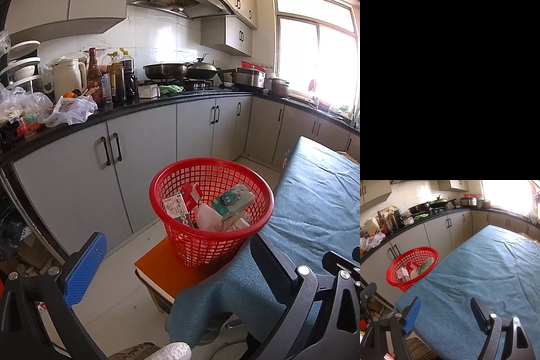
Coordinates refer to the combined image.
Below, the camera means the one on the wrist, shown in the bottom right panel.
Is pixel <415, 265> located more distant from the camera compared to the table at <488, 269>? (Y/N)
Y
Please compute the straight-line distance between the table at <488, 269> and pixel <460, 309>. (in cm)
approx 12.8 cm
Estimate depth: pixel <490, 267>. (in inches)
It's 8.5 in away.
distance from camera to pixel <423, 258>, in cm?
Roughly 36.7 cm from the viewpoint.
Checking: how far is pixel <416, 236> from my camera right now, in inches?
29.6 in.
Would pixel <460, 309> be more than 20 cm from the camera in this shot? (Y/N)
N
